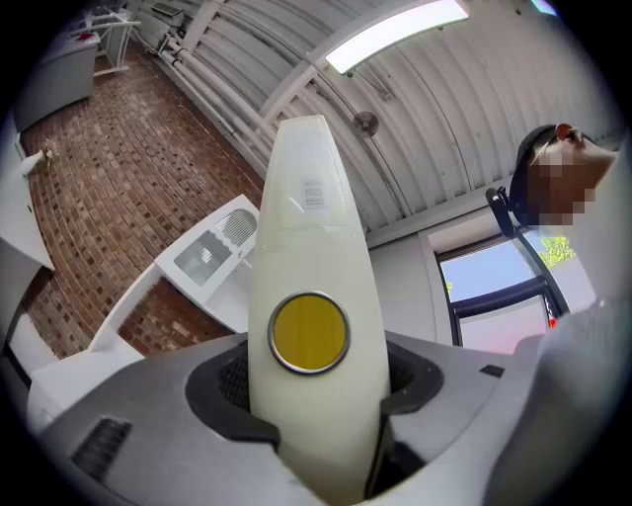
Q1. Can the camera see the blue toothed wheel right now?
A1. no

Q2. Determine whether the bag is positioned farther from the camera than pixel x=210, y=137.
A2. not visible

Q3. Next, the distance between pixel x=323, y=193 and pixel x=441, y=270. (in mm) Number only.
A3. 1660

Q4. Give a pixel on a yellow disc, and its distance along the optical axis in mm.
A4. x=308, y=333, 75 millimetres

